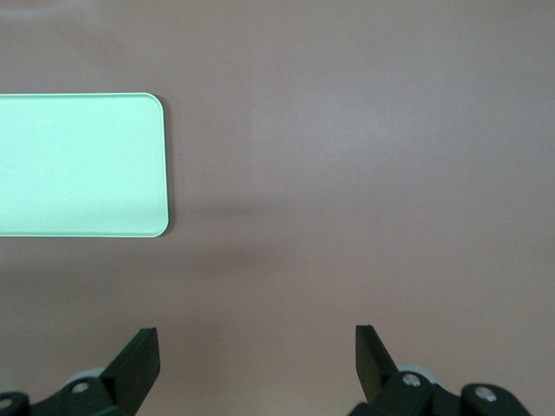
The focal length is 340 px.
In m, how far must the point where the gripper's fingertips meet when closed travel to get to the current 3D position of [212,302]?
0.523

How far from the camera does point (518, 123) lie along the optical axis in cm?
58.5

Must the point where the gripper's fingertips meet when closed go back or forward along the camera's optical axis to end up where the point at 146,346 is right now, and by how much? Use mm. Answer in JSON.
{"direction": "back", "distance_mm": 28}

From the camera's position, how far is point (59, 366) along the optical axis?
2.272ft

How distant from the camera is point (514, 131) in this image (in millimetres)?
587

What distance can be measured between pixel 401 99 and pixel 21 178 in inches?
28.25

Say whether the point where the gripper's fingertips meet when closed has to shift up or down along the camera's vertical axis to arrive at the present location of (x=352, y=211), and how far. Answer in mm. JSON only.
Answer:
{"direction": "up", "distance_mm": 57}

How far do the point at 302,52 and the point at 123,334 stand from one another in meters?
0.643

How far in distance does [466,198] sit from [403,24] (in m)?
0.325

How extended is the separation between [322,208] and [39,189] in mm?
537

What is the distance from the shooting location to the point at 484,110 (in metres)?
0.584

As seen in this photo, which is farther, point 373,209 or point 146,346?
point 373,209

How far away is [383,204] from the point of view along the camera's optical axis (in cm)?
61.6

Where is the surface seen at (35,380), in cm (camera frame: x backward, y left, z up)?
(-70.0, 51.2, -36.1)

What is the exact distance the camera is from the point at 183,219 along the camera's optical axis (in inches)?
25.04

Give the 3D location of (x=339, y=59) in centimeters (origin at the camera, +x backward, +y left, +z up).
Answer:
(-58.2, -10.4, 26.2)

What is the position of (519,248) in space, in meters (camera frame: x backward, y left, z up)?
(-0.618, -0.445, -0.072)

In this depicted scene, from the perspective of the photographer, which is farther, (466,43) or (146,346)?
(466,43)

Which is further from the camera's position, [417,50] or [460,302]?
[460,302]

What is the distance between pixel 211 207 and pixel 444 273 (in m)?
0.457

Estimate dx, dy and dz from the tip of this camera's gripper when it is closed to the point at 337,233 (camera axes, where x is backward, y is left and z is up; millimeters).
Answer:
(-464, -119, 15)

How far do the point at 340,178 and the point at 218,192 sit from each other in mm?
225

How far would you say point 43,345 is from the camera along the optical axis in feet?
2.254

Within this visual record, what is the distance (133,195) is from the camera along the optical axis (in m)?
0.629

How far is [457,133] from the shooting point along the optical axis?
0.592 meters
